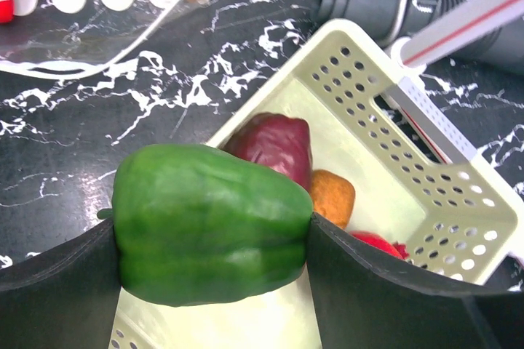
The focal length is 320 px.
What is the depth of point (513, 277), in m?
0.320
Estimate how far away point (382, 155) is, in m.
0.294
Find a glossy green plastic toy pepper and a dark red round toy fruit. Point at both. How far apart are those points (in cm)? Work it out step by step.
Glossy green plastic toy pepper: pixel (211, 221), depth: about 11.8 cm
Dark red round toy fruit: pixel (276, 142), depth: about 21.7 cm
Difference in the image plane: about 5.8 cm
Depth difference = 21.7 - 11.8 = 9.9 cm
Total distance = sqrt(difference in the image plane^2 + depth difference^2) = sqrt(5.8^2 + 9.9^2) = 11.5 cm
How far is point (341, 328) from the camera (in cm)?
10.1
